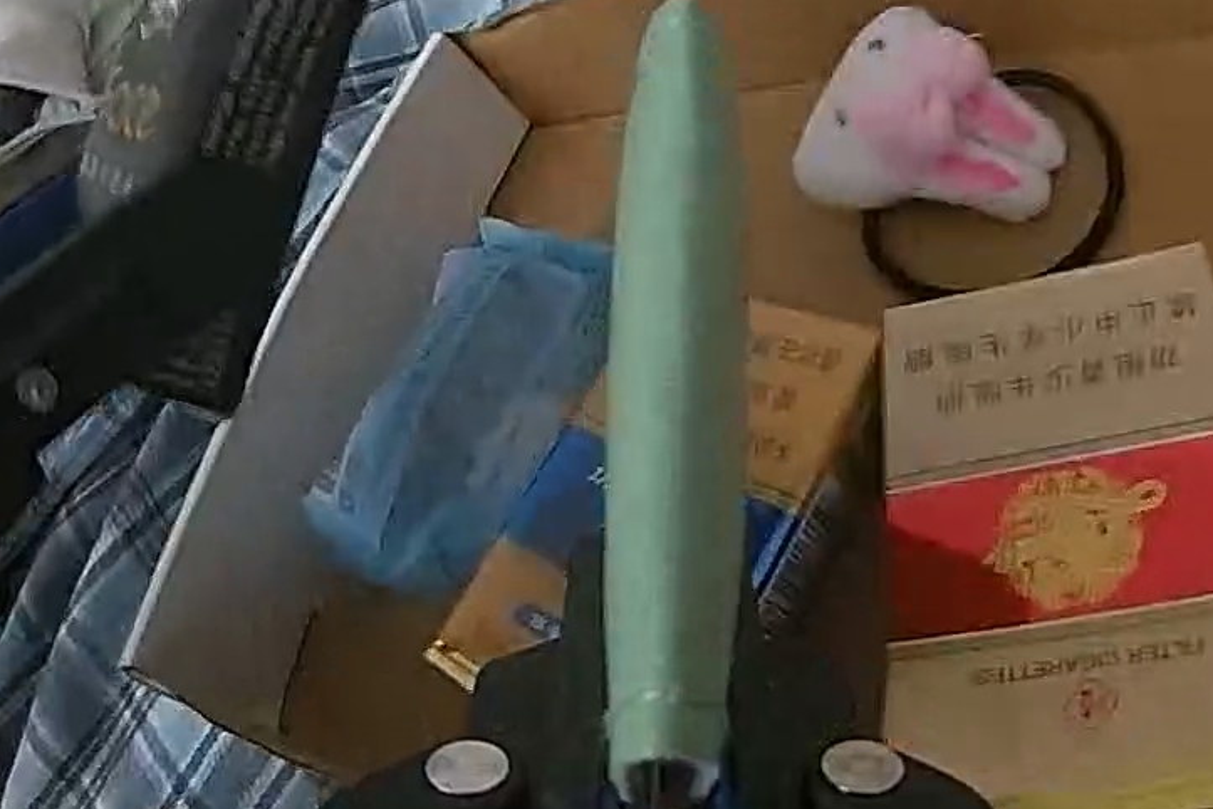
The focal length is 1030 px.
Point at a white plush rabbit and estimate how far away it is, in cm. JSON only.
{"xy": [920, 128], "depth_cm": 18.5}
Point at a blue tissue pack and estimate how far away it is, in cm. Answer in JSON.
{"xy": [463, 407], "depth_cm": 20.0}
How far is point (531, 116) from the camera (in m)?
0.284
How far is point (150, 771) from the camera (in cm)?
22.2
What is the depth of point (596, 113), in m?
0.274
